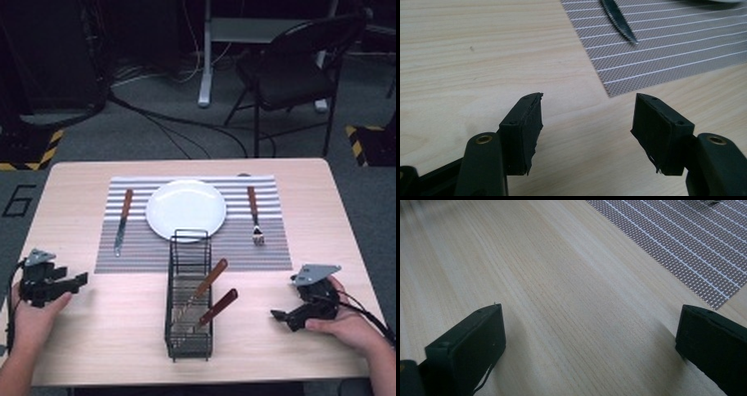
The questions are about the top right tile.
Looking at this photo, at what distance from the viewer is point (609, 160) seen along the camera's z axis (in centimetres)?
11.5

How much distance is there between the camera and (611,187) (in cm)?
10.8

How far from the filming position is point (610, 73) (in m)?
0.15

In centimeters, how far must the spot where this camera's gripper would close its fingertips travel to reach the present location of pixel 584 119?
1.5

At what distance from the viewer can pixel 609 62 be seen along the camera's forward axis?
15.4cm

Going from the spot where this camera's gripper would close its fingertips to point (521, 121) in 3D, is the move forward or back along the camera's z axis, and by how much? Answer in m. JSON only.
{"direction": "back", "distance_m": 0.042}

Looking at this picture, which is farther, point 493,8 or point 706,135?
point 493,8

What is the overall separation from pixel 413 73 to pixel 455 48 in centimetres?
3.2

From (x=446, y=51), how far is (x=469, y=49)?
15mm

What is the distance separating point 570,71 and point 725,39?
18.7cm

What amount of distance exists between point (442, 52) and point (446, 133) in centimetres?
6.6

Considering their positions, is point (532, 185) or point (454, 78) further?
point (454, 78)

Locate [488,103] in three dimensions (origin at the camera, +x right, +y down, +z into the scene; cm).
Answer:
(-5.8, 0.3, 12.0)

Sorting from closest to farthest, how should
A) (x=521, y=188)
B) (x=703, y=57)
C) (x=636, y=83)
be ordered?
(x=521, y=188)
(x=636, y=83)
(x=703, y=57)

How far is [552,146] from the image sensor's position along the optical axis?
11.4 centimetres

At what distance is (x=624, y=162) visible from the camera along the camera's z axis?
0.380ft

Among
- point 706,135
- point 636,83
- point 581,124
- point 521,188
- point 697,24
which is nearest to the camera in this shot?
point 706,135

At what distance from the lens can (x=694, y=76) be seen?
0.16 metres

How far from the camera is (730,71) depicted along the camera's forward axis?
0.571ft

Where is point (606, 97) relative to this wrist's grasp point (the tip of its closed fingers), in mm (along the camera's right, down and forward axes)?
(16, -9, 24)

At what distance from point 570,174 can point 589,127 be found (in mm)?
34

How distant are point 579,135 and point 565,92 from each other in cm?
3.4

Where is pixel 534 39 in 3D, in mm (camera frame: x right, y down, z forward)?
(-34, -51, 154)

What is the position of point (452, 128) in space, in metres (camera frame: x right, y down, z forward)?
(-0.075, 0.019, 0.109)

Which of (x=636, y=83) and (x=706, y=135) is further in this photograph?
(x=636, y=83)

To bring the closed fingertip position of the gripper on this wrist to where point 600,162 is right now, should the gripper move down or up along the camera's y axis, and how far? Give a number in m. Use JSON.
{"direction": "down", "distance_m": 0.034}

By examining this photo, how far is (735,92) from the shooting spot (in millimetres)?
162
